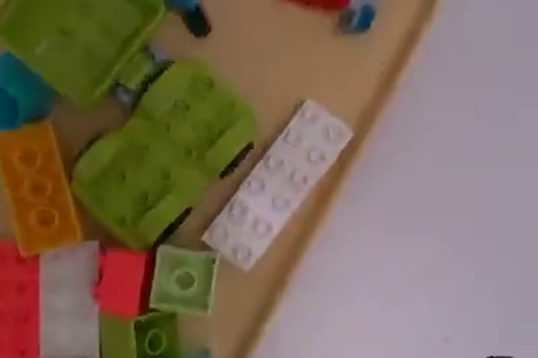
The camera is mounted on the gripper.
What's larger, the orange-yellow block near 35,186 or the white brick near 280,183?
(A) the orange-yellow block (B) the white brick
(B) the white brick
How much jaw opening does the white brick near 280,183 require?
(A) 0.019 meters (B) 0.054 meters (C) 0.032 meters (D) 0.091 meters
(C) 0.032 meters
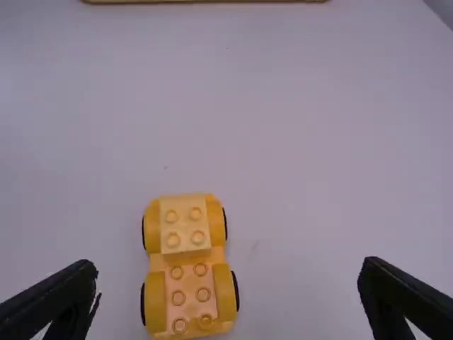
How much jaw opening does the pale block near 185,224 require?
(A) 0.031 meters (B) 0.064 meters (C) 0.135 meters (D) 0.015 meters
(A) 0.031 meters
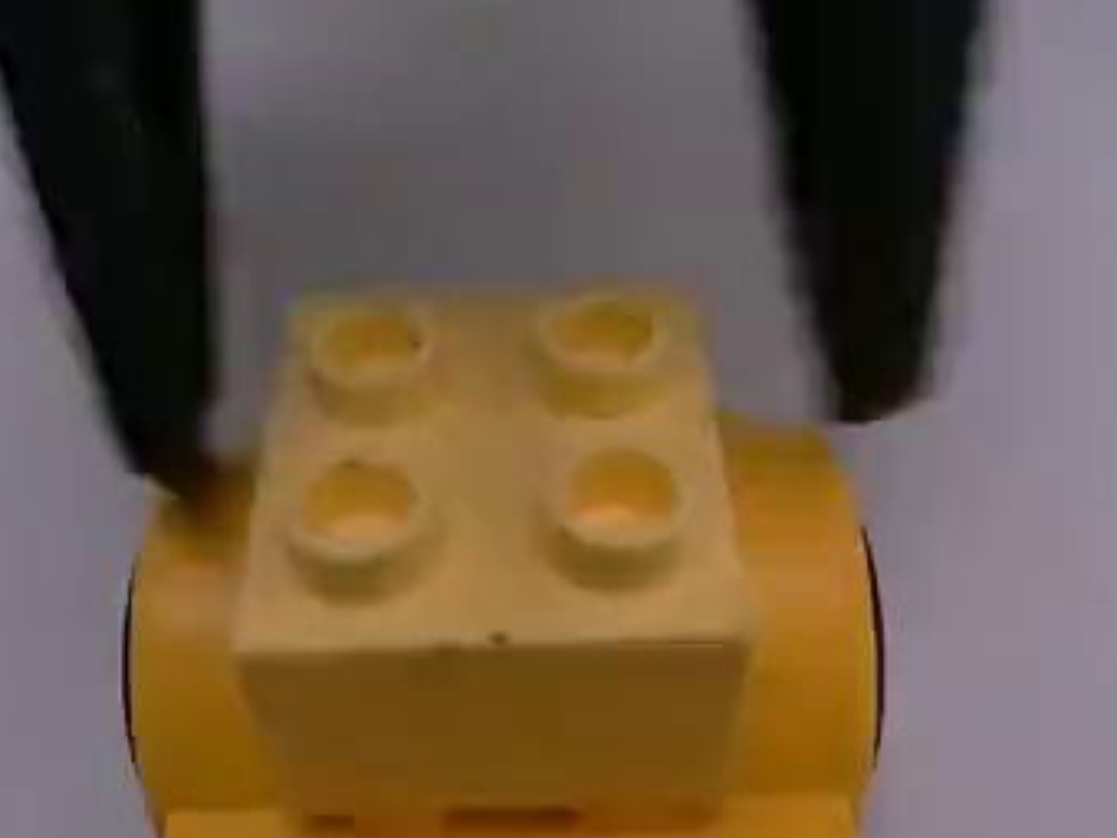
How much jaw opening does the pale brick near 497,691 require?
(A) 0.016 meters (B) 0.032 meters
(B) 0.032 meters
